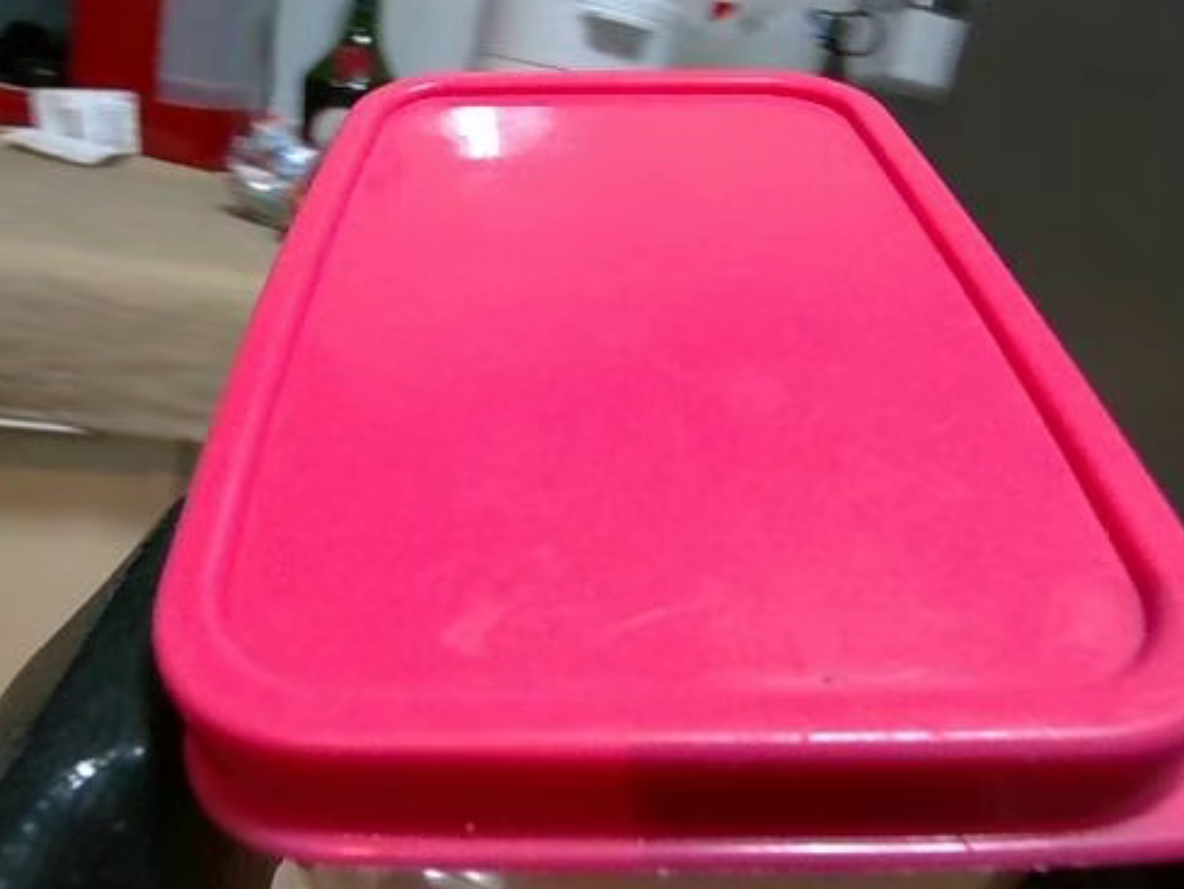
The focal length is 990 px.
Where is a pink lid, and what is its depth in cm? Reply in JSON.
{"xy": [684, 437], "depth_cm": 6.5}
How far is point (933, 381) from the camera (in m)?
0.07
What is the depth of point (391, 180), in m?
0.09
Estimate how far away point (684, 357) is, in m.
0.07
